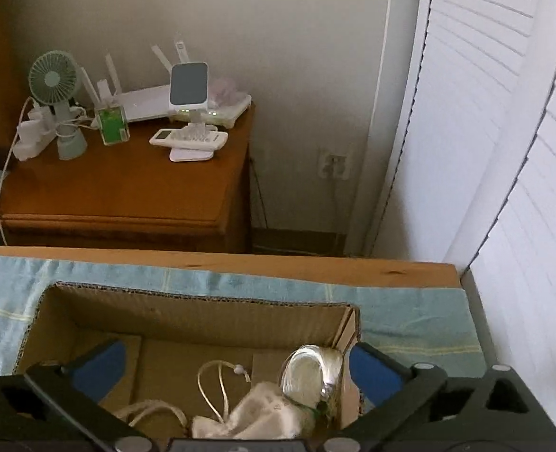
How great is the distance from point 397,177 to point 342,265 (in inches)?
20.24

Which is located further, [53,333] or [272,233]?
[272,233]

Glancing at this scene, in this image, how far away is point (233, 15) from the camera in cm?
63.8

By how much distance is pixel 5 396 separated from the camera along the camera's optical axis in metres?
0.059

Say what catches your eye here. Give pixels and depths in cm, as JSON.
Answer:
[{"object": "cardboard box", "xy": [194, 311], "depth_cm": 23.3}]

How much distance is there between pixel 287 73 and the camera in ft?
2.386

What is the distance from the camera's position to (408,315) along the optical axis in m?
0.297

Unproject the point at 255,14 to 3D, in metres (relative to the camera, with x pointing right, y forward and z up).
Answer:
(-0.034, 0.636, 0.439)

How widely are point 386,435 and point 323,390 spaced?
0.592ft

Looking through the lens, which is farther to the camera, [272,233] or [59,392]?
[272,233]

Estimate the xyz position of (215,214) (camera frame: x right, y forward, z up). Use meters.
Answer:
(-0.085, 0.480, 0.017)

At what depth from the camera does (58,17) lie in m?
0.594

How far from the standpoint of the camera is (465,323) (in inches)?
11.54

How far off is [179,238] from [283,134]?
45.3 cm

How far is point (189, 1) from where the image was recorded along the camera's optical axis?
612 mm

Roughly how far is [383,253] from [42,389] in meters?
0.859

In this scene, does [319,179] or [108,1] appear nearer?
[108,1]

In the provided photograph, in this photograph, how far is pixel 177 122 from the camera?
66.5cm
